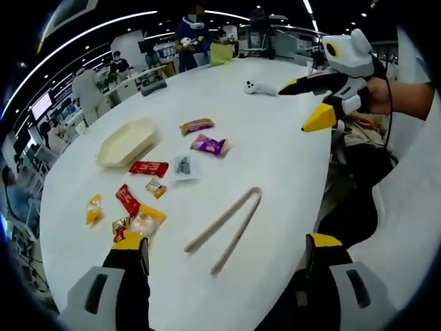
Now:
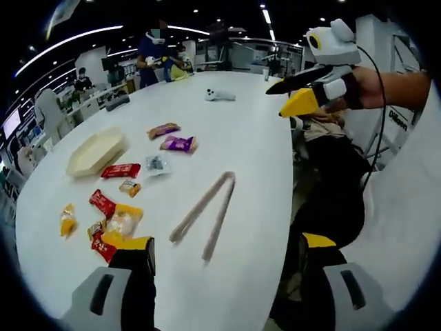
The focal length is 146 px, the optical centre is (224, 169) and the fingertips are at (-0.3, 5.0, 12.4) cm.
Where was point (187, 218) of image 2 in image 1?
[204, 233]
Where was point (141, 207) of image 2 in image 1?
[164, 212]
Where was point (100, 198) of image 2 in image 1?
[126, 195]
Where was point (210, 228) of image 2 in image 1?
[225, 244]
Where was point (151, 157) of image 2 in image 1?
[180, 158]
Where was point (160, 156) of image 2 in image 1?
[190, 158]
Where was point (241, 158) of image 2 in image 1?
[272, 170]
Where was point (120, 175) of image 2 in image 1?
[148, 173]
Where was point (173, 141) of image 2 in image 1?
[204, 142]
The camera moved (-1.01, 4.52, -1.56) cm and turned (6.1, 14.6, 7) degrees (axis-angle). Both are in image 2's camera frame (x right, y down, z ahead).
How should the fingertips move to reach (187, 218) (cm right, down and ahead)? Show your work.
In image 1: (204, 233)
Lens distortion: small
With the camera's turn undone = (204, 233) rotated by (-6.1, -14.6, -7) degrees = (172, 262)
Parallax in y = 262 − 218 = 44 px
Pixels from centre = 262 − 169 = 93 px
Depth = (focal length × move down − pixels from centre × move ahead) / parallax = (146 × 4.52 − 93 × (-1.56)) / 44 = (659.92 − (-145.08)) / 44 = 805 / 44 = 18.3 cm
Right of the camera ≈ -5.0 cm
Down from the camera ≈ 6.5 cm
Offset = (right, down, depth) − fingertips = (-5.0, 6.5, 18.3) − (-0.3, 5.0, 12.4) = (-4.7, 1.5, 5.9) cm
Between the fingers? no
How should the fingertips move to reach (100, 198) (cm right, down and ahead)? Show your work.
In image 1: (126, 195)
Lens distortion: large, but it has little effect on this depth
With the camera's turn undone = (126, 195) rotated by (-6.1, -14.6, -7) degrees = (61, 238)
Parallax in y = 238 − 198 = 40 px
Pixels from centre = 238 − 169 = 69 px
Depth = (focal length × move down − pixels from centre × move ahead) / parallax = (146 × 4.52 − 69 × (-1.56)) / 40 = (659.92 − (-107.64)) / 40 = 767.56 / 40 = 19.2 cm
Right of the camera ≈ -22.6 cm
Down from the camera ≈ 5.2 cm
Offset = (right, down, depth) − fingertips = (-22.6, 5.2, 19.2) − (-0.3, 5.0, 12.4) = (-22.3, 0.2, 6.8) cm
Between the fingers? no
